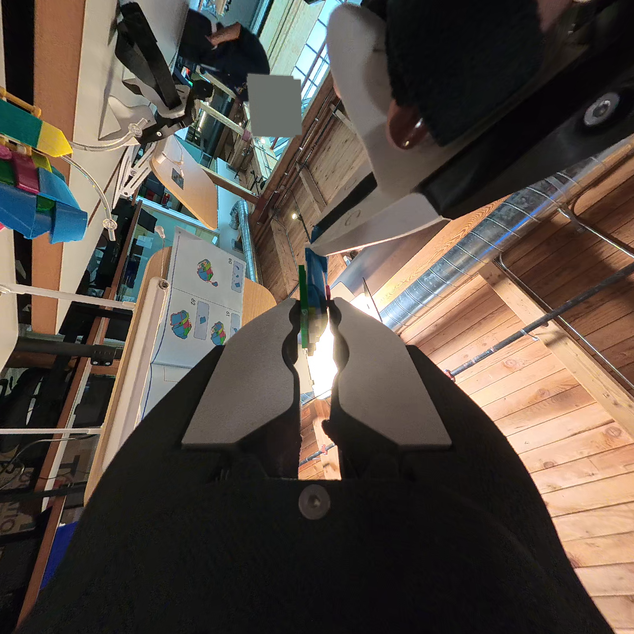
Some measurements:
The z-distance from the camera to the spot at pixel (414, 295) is 210.7 cm.
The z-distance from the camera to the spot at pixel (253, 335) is 10.0 cm.
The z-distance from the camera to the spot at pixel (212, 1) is 464.5 cm.
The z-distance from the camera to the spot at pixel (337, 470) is 299.6 cm.
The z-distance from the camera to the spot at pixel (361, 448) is 7.0 cm.
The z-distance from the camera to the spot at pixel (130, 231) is 223.2 cm.
